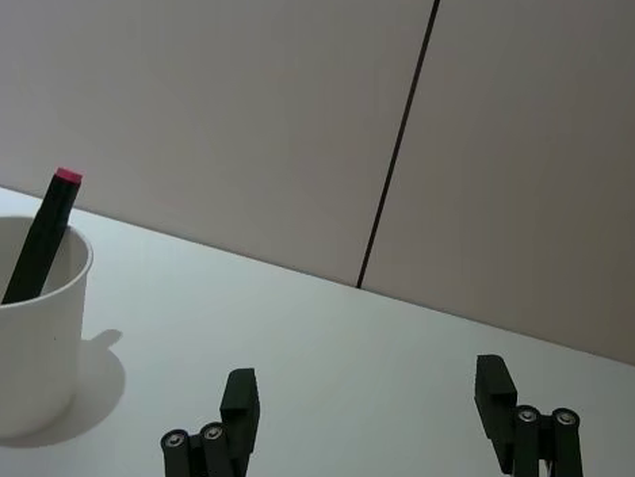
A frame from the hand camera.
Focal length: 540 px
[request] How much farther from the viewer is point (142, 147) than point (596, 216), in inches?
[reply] 3.0 inches
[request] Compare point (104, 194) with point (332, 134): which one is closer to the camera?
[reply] point (332, 134)
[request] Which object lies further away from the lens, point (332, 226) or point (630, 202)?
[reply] point (332, 226)
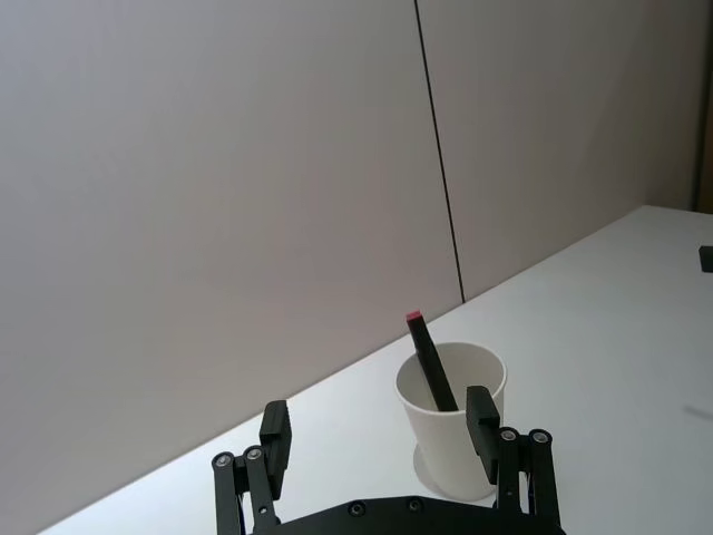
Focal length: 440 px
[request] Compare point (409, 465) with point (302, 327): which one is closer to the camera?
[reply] point (409, 465)
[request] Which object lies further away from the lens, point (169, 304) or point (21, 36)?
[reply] point (169, 304)
